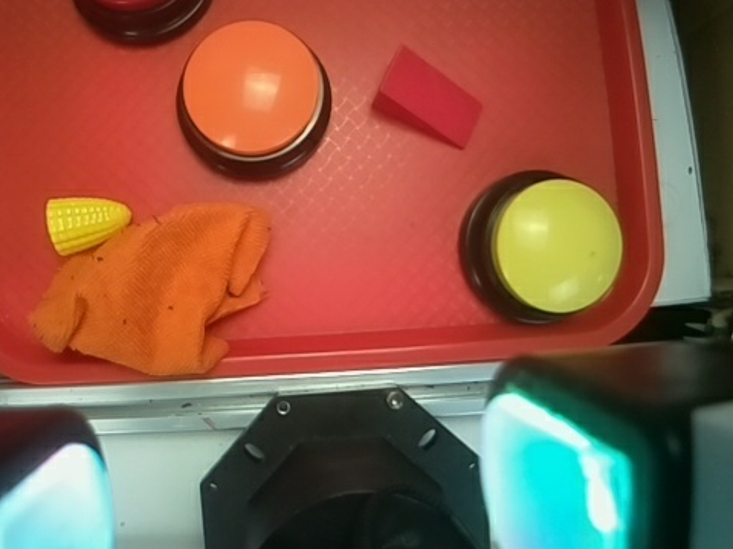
Seen from the camera, the point at (565, 26) lies at a depth of 0.321m.
Seen from the camera, the point at (429, 11) lies at a depth of 0.307m.
Going straight from the point at (440, 290) to the point at (429, 11) covers 0.172m.
